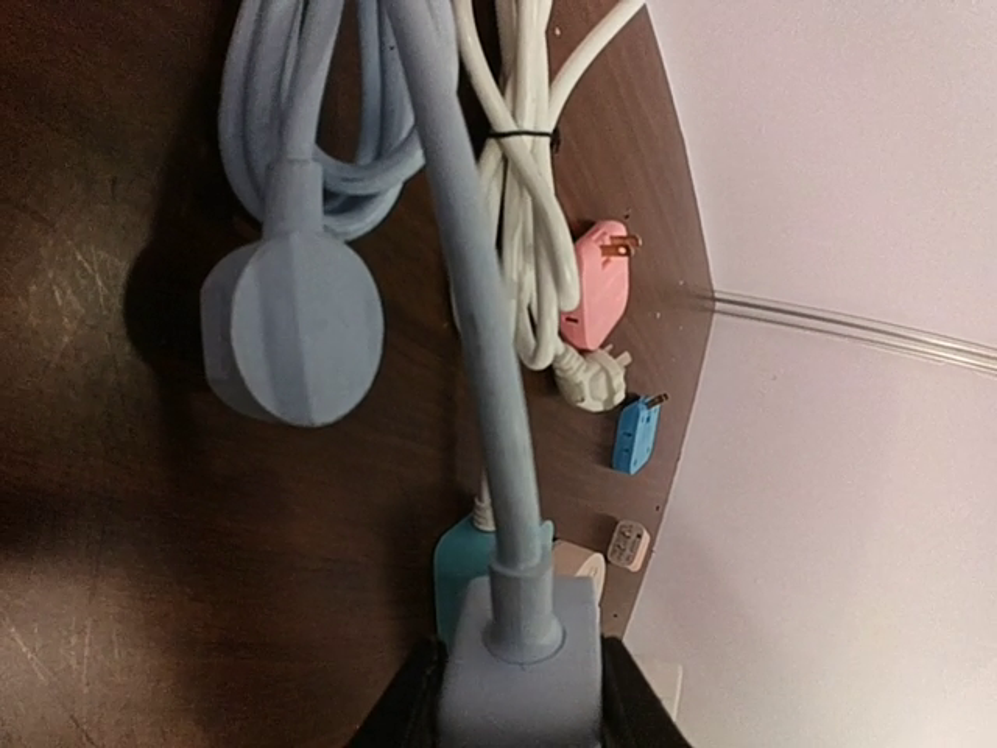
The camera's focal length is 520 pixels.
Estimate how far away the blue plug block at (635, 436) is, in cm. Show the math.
True size ≈ 5.8 cm
Endpoints: (629, 472), (642, 398)
Size in pixels = √((642 - 629)² + (472 - 398)²) = 75 px
Distance from the camera = focal length × true size / size in pixels = 520 × 5.8 / 75 = 40.2 cm
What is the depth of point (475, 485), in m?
0.224
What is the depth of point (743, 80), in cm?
35.9
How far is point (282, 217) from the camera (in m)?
0.083
